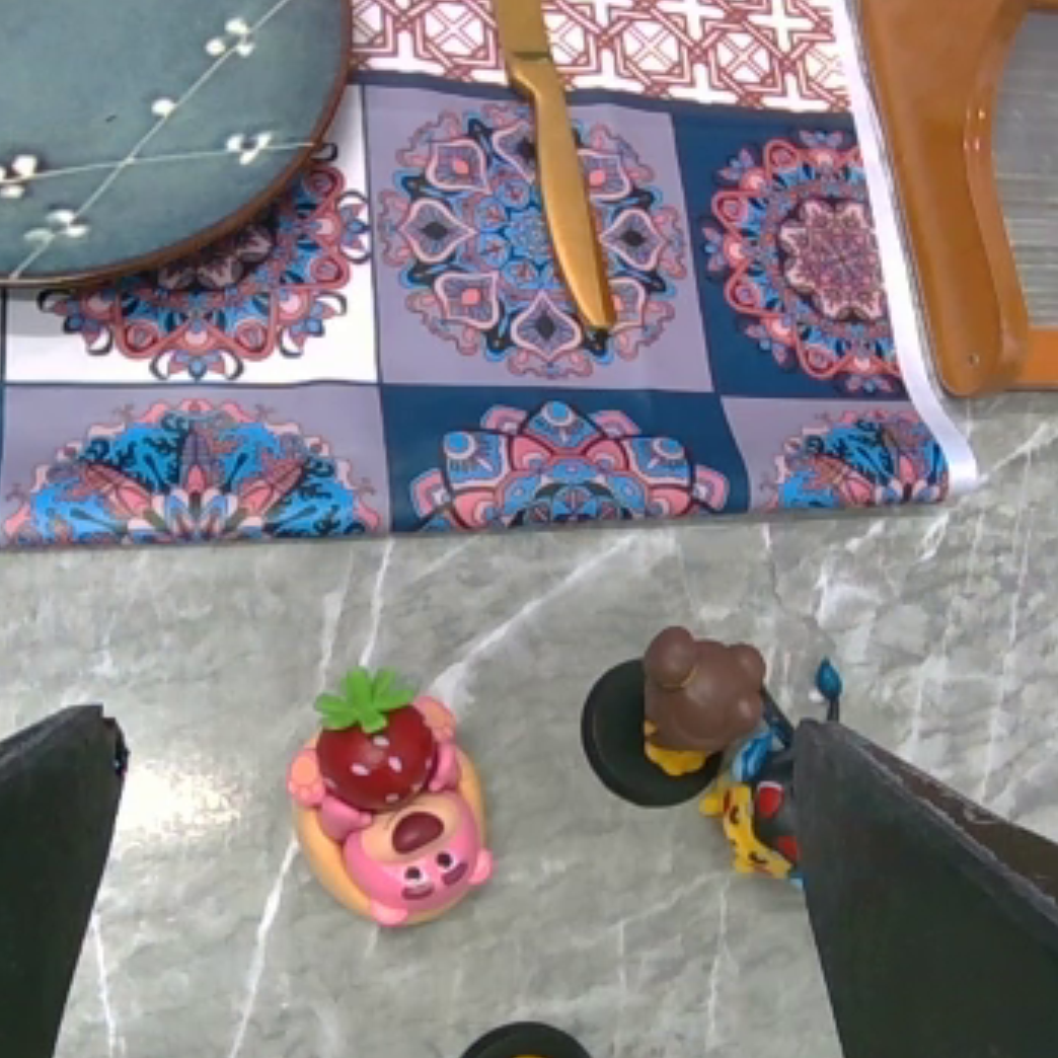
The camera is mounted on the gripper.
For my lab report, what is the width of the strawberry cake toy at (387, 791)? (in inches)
Around 2.0 inches across.
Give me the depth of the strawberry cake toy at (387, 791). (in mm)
306 millimetres from the camera.
